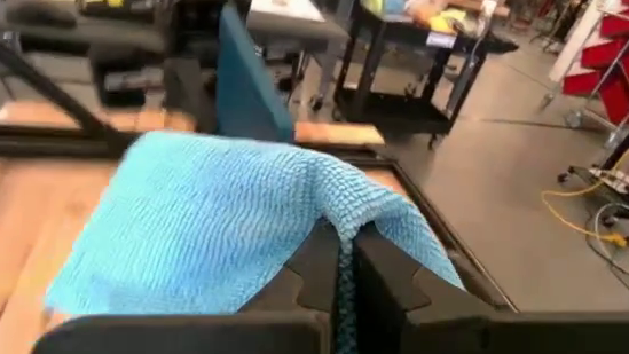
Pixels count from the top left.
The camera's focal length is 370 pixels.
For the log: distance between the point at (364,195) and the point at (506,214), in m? 2.557 metres
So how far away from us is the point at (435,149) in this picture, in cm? 280.9 centimetres
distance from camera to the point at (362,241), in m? 0.088 metres
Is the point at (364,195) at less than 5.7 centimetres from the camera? no
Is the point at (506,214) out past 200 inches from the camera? no
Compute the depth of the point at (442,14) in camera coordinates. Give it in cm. 241.4 centimetres
